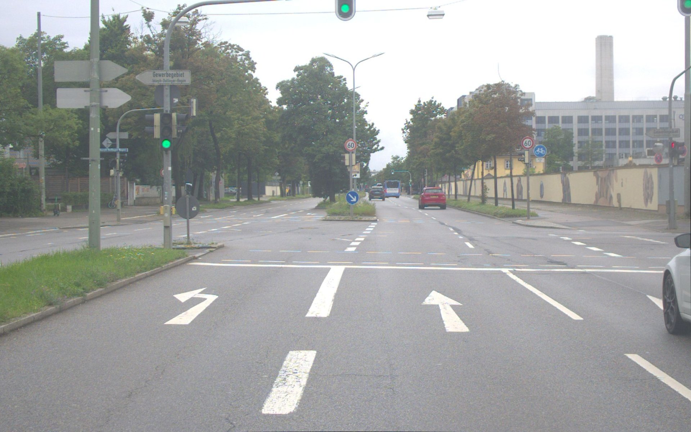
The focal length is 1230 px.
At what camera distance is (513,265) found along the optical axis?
78.7 ft

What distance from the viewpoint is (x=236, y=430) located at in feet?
24.9

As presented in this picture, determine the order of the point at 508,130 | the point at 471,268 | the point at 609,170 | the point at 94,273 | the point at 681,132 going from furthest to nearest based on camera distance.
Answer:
the point at 609,170 → the point at 508,130 → the point at 681,132 → the point at 471,268 → the point at 94,273

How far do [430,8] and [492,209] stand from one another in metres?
23.7

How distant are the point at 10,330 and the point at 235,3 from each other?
1697 centimetres

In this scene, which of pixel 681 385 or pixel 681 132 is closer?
pixel 681 385

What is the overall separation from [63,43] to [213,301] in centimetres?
6527

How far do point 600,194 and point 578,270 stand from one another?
53.6 metres

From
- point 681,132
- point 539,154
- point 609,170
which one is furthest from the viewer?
point 609,170

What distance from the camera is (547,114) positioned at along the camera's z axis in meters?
62.4

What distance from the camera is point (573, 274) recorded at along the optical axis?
71.4 feet

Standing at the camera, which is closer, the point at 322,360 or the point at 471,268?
the point at 322,360

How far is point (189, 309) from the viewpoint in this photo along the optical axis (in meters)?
15.0

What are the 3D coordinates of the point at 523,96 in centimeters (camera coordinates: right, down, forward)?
(915, -583, 6269)

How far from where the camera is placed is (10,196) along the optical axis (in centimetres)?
6761

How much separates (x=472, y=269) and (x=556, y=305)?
23.5ft

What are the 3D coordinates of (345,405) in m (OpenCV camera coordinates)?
(0.02, 1.34, 8.56)

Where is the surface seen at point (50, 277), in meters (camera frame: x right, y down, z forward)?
(-3.75, 0.84, 15.79)

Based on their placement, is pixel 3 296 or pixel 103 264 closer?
pixel 3 296

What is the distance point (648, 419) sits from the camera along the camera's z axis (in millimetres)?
8225

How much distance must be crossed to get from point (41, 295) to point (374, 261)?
1158 centimetres

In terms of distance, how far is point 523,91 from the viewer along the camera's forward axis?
208 feet

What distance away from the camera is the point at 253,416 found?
827cm
